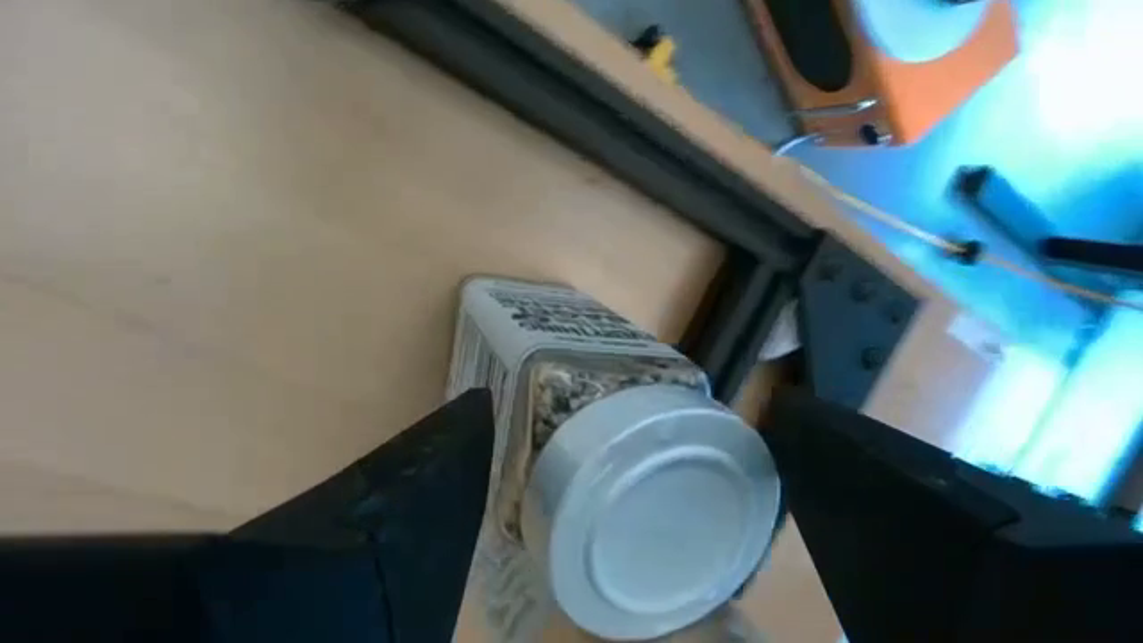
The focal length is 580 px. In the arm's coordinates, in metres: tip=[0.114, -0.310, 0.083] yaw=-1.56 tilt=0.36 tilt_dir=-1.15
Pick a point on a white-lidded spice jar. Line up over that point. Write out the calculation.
White-lidded spice jar: pixel (652, 509)
Spot straight below the gripper: (627, 423)
Error right in the picture ~ -0.002 m
Error up in the picture ~ -0.008 m
Picture right, in the arm's axes = (cos(yaw), sin(yaw)) = (cos(-1.56), sin(-1.56)) = (0.011, -1.000)
Picture up, in the arm's axes = (-sin(yaw), cos(yaw)) = (1.000, 0.011)
Move = error right * picture right + error up * picture up = -0.002 * (0.011, -1.000) + (-0.008) * (1.000, 0.011) = (-0.008, 0.002) m
Goal = tip + move = (0.114, -0.310) + (-0.008, 0.002) = (0.106, -0.308) m
Distance to move = sqrt((-0.008)**2 + 0.002**2) = 0.008 m
Already lined up (within 0.02 m)? 0.008 < 0.02, so yes
